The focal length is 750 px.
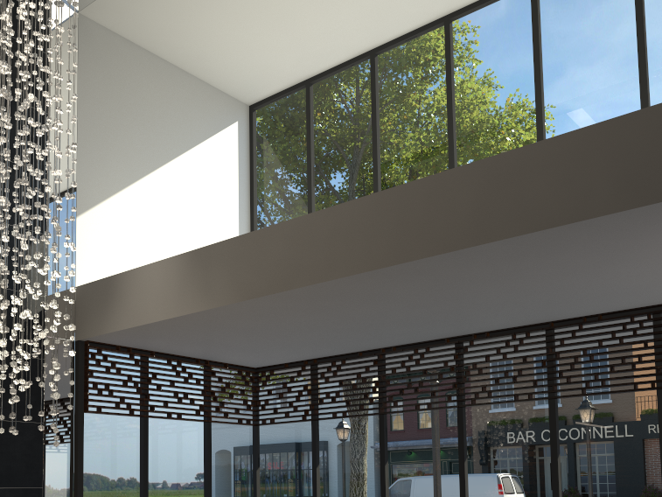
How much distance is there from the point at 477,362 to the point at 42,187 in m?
4.17

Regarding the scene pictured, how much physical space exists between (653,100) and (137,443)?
211 inches

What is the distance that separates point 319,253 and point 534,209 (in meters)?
1.51

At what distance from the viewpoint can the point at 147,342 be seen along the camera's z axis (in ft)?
22.7

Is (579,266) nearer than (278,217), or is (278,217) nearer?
(579,266)

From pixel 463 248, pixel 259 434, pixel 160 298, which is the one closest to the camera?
pixel 463 248

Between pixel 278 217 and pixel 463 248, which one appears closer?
pixel 463 248

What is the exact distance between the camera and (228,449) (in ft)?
26.1

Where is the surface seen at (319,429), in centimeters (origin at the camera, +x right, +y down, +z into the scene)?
(-12, 187, 776)

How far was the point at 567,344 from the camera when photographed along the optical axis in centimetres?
628

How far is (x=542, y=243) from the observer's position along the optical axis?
14.6ft

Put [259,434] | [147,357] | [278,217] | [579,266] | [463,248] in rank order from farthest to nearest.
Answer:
[278,217] → [259,434] → [147,357] → [579,266] → [463,248]

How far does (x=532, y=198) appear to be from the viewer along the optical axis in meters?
4.33

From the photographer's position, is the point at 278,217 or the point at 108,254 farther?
the point at 278,217

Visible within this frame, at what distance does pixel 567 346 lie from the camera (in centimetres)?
636

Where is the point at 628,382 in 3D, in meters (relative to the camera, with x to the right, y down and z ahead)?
(2.34, 1.04, 5.90)

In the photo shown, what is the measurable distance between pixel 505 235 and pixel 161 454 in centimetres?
441

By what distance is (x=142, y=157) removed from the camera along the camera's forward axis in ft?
26.1

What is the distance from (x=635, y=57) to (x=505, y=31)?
129cm

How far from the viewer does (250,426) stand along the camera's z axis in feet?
27.2

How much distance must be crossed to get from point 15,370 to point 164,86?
14.2 feet

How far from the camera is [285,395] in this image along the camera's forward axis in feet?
26.8

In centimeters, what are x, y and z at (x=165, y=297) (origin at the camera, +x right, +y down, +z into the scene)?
(-133, 39, 612)
